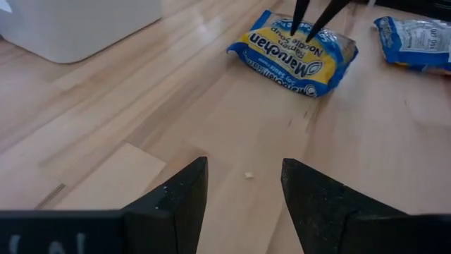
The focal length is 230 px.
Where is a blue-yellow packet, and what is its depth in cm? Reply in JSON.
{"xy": [306, 66], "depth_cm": 24.3}
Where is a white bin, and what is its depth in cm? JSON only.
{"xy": [65, 29], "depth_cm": 23.1}
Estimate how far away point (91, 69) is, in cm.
25.1
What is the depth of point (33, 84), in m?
0.228
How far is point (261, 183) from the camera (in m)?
0.176
